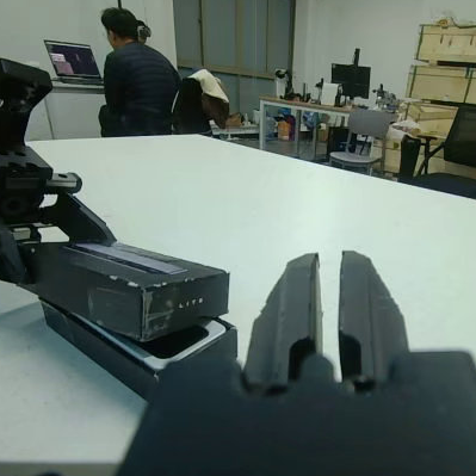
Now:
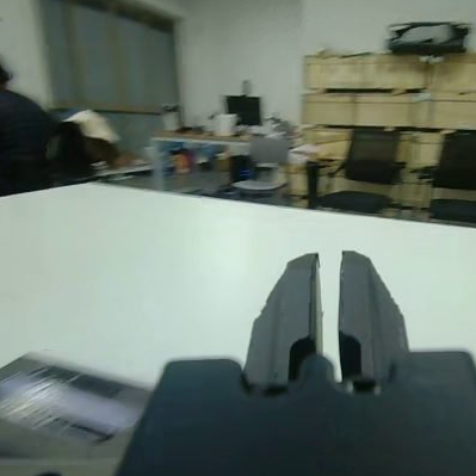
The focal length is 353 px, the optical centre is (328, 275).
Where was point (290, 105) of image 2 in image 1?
[399, 78]
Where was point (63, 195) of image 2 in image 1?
[177, 143]
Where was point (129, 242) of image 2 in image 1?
[225, 190]
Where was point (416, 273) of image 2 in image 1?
out of view
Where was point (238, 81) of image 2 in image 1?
[350, 51]
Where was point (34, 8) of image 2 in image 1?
out of view
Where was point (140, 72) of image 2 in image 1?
[259, 36]
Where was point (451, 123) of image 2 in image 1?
out of view
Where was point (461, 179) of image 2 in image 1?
out of view
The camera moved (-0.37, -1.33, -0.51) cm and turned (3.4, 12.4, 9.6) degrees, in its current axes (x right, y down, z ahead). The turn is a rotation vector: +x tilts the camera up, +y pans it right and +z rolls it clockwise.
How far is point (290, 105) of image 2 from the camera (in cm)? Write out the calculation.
Match in image 1: (399, 78)
Lens distortion: small
Without the rotation = (399, 78) rotated by (-3.4, -12.4, -9.6) degrees = (290, 104)
Shift in y = 104 - 105 = -1 px, too small to triangulate
Depth ≈ 432.7 cm
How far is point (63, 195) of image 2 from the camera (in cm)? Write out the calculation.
Match in image 1: (177, 143)
Lens distortion: small
Without the rotation = (177, 143) rotated by (-3.4, -12.4, -9.6) degrees = (58, 187)
Shift in y = 187 - 195 = -8 px, too small to triangulate
Depth ≈ 71.8 cm
